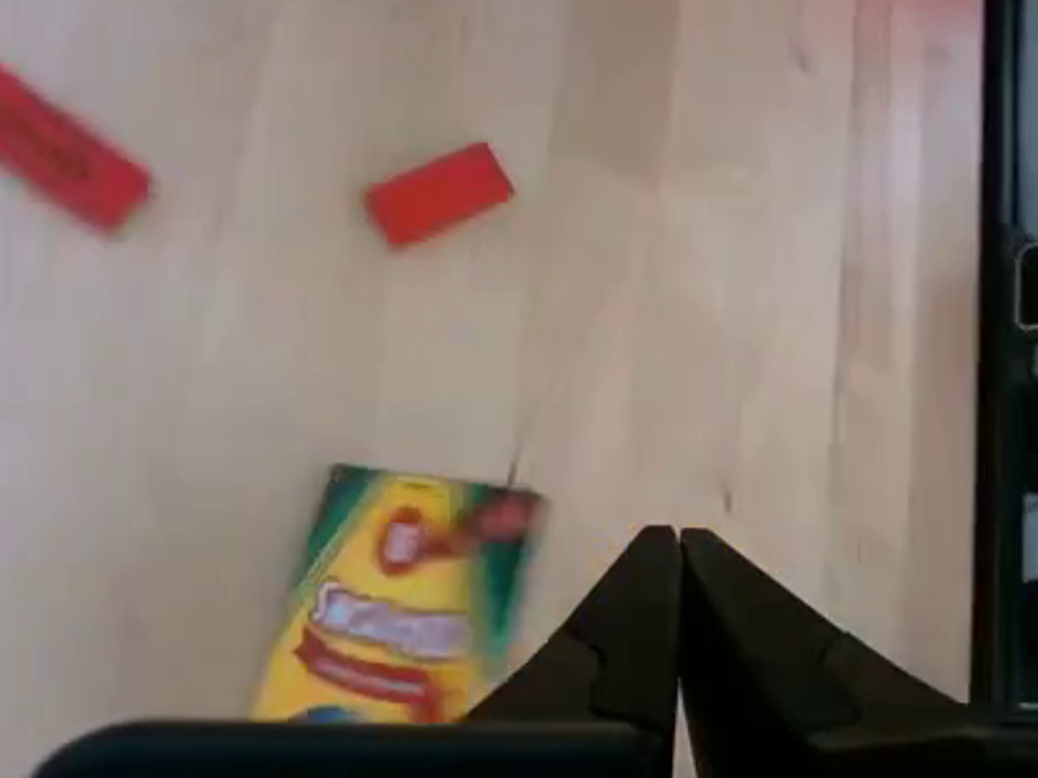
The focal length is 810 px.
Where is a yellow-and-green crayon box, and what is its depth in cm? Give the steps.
Position in the image: (401, 604)
Endpoints: (296, 581), (508, 633)
Span in pixels = √((508 - 296)² + (633 - 581)²) = 218 px
Real span ≈ 6.6 cm
Distance from the camera = focal length × real span / span in pixels = 810 × 6.6 / 218 = 24.5 cm
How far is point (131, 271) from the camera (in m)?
0.220
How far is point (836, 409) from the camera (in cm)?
34.2
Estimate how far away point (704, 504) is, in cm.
30.2
